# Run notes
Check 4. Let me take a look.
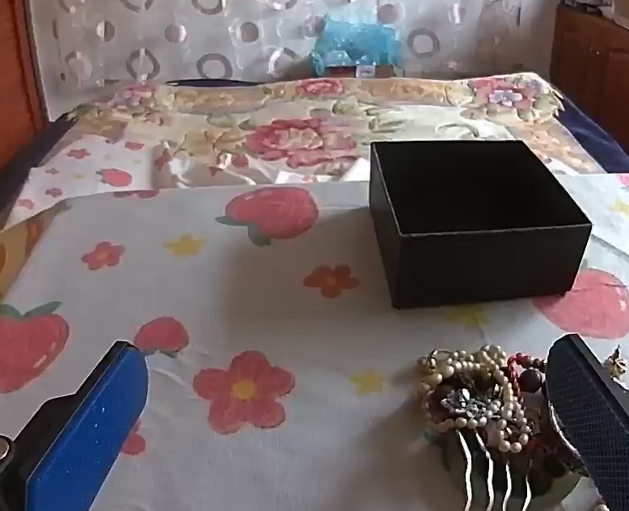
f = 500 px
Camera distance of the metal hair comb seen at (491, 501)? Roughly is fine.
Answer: 19 cm.
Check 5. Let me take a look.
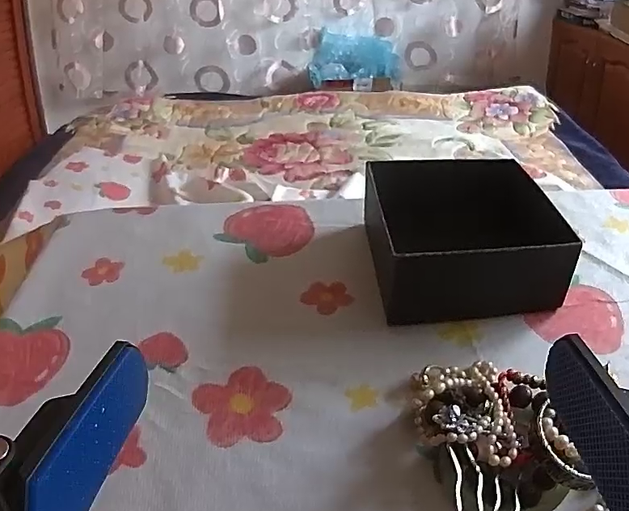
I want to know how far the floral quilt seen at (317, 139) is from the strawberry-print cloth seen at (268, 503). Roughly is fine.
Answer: 112 cm.
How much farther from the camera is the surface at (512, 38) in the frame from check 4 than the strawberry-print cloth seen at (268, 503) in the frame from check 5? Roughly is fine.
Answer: 179 cm.
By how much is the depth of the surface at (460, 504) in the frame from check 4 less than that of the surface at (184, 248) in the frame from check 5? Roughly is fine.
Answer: 19 cm.
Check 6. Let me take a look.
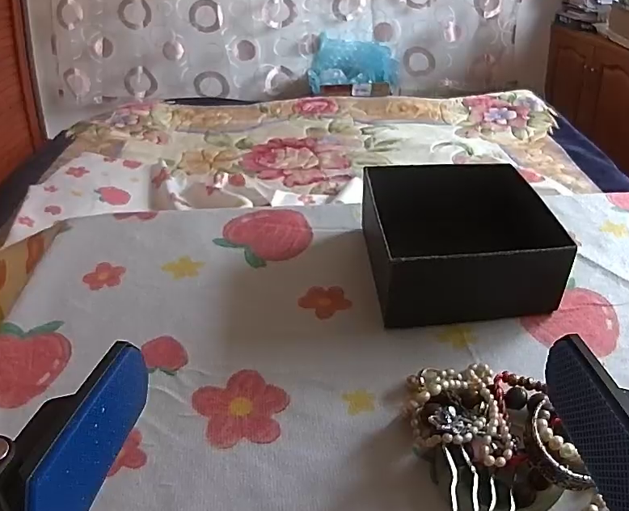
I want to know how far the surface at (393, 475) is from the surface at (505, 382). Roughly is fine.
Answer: 9 cm.
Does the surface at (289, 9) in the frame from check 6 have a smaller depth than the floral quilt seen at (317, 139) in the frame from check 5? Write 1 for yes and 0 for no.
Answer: 0
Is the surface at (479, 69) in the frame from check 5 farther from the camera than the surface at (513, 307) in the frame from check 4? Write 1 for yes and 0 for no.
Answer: 1
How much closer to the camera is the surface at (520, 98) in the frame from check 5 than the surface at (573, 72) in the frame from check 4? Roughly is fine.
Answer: 54 cm.
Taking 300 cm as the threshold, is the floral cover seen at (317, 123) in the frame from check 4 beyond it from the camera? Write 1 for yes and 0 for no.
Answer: 0
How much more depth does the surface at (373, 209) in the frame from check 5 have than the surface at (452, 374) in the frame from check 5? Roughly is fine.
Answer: 9 cm.
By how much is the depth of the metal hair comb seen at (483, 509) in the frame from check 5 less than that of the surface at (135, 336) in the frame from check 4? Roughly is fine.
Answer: 9 cm.
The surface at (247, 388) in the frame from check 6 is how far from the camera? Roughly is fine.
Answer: 28 cm.
